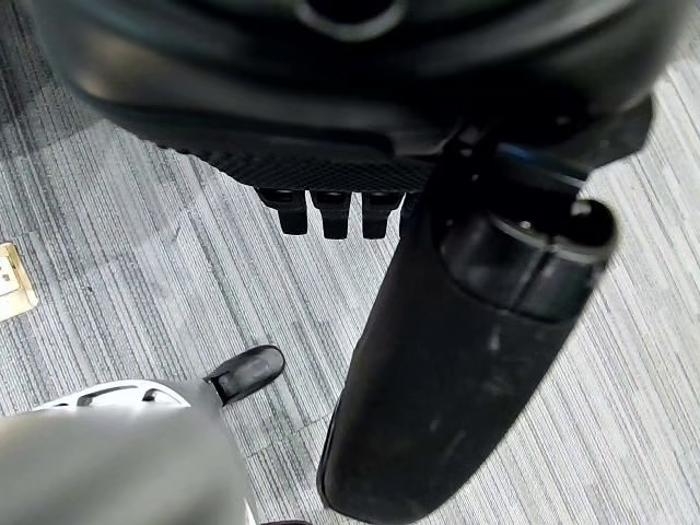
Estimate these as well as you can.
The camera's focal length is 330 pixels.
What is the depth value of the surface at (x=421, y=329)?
From where the picture was taken, the surface at (x=421, y=329) is about 0.055 m away.

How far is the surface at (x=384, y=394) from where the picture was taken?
Measured from the camera, the surface at (x=384, y=394) is 0.062 m away.

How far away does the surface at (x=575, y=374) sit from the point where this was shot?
The range from the camera to the surface at (x=575, y=374) is 0.729 m.

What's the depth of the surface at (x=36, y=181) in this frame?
The scene depth at the surface at (x=36, y=181) is 0.557 m.

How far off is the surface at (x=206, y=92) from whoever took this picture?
The surface at (x=206, y=92) appears at a camera distance of 0.049 m.

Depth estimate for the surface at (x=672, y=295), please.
The surface at (x=672, y=295) is at a depth of 0.843 m.

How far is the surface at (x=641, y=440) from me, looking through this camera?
The camera sees the surface at (x=641, y=440) at a depth of 0.742 m.

